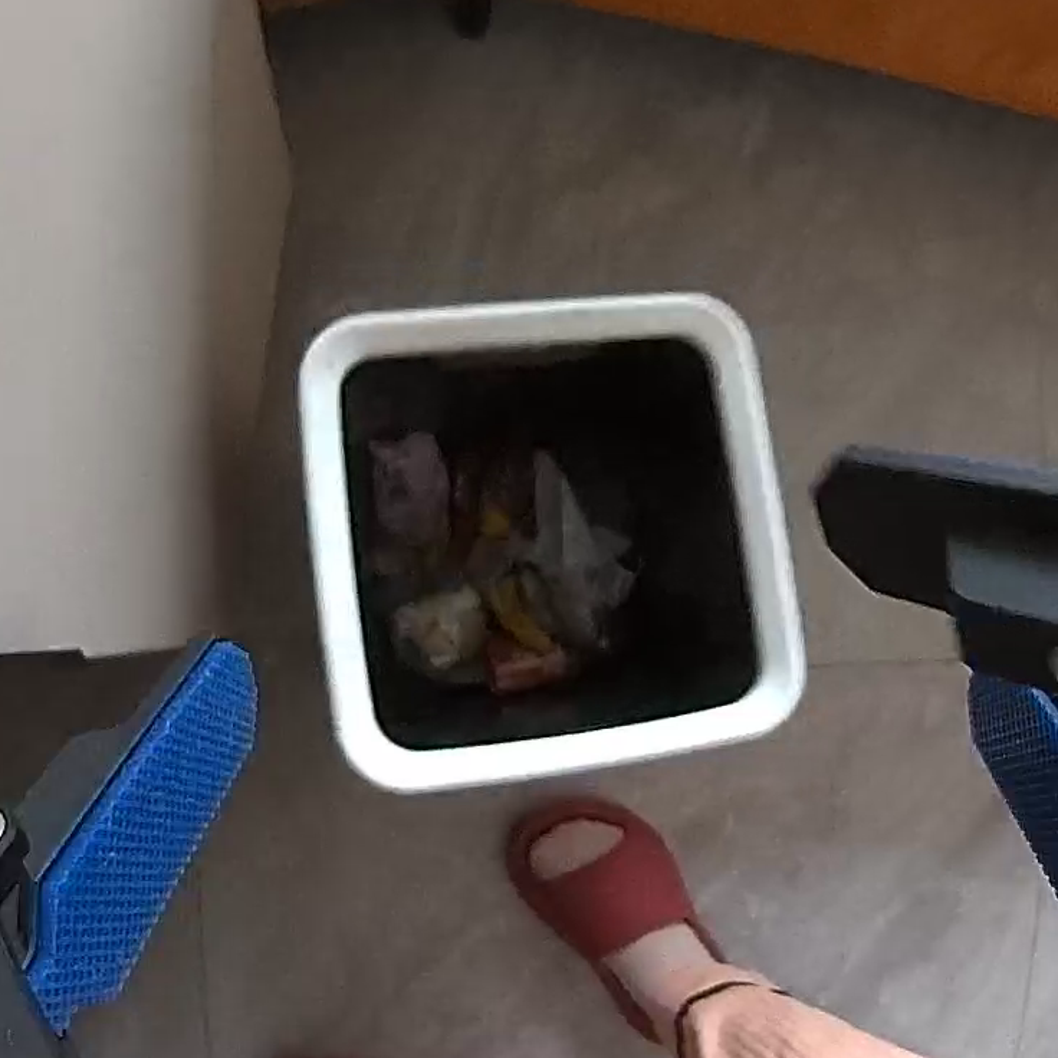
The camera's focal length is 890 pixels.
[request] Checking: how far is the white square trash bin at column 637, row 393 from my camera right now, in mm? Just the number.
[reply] 511
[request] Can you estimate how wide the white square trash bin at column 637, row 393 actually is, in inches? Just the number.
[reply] 8.2
